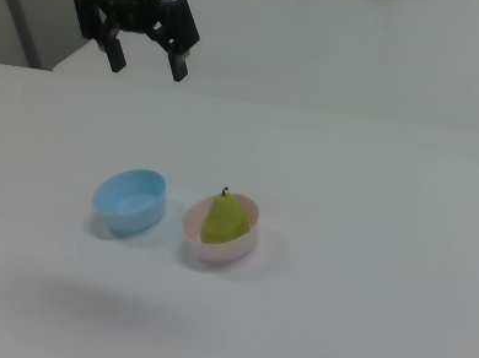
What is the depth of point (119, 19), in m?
0.858
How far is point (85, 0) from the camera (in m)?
0.867
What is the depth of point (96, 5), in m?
0.872
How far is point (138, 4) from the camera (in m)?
0.832
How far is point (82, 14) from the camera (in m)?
0.879
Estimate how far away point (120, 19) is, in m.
0.857
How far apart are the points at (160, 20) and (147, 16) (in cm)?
2.9
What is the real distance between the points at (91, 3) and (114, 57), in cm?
7.2
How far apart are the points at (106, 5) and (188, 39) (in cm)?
10.5
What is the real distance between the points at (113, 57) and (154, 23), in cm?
8.7
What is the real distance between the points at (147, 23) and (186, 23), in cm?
4.4
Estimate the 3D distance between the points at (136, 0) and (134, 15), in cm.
1.7
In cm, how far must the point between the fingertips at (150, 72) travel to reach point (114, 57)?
4.9
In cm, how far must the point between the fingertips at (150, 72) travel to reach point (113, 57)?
4.9
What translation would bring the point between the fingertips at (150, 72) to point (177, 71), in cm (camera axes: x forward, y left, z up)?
-3.5, -3.8, -0.2
